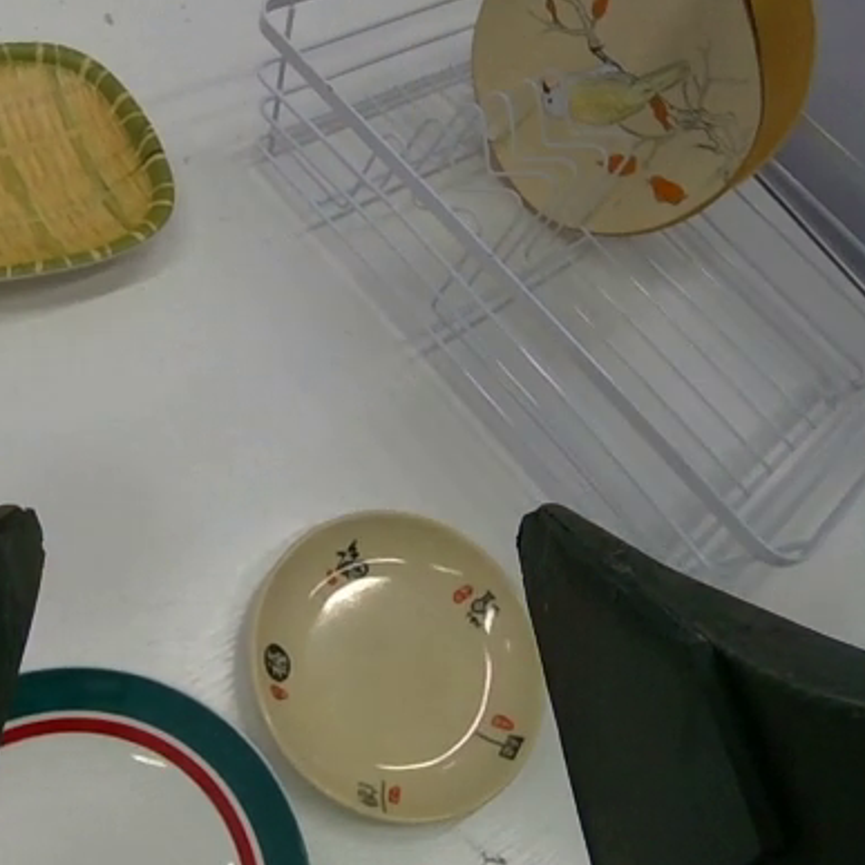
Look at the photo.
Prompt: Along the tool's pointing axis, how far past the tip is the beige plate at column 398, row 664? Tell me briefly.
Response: About 3.9 inches.

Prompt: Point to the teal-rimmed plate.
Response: column 130, row 837

